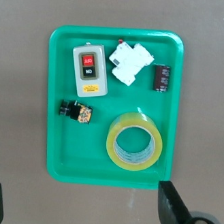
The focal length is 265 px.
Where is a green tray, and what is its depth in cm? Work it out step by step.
Location: (59, 125)
Opposite edges: (107, 185), (117, 28)
Size in the image = √((117 - 107)² + (185 - 28)²) = 157 px
Physical size ≈ 32.9 cm
Depth = focal length × physical size / size in the image = 265 × 32.9 / 157 = 55.5 cm
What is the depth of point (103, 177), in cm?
57.1
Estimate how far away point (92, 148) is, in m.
0.583
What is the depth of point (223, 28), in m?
0.520
